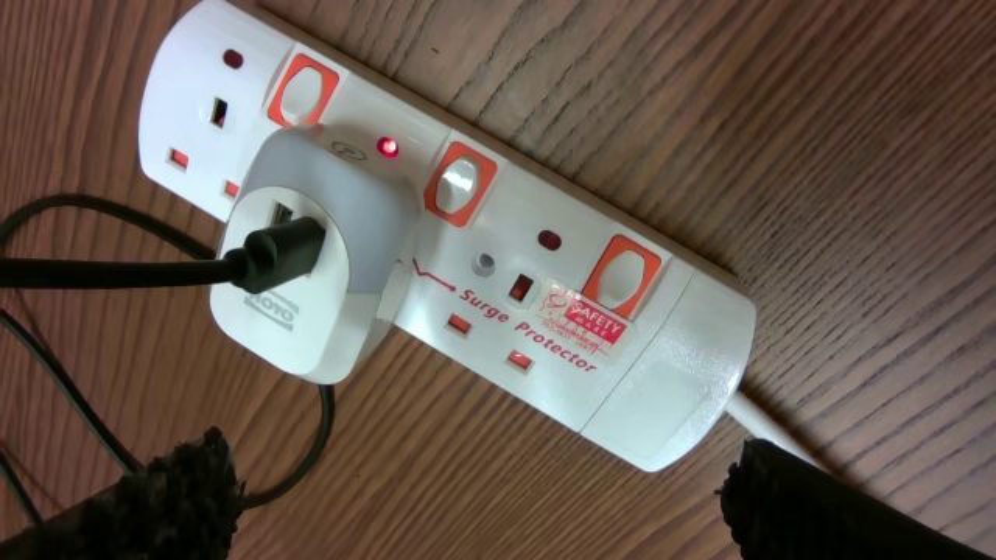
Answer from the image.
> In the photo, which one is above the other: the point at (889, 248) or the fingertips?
The point at (889, 248)
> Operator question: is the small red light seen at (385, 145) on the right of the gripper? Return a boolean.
False
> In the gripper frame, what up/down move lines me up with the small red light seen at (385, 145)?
45 mm up
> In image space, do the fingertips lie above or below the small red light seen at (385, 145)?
Below
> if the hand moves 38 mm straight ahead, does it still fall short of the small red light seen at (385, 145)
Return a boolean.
True
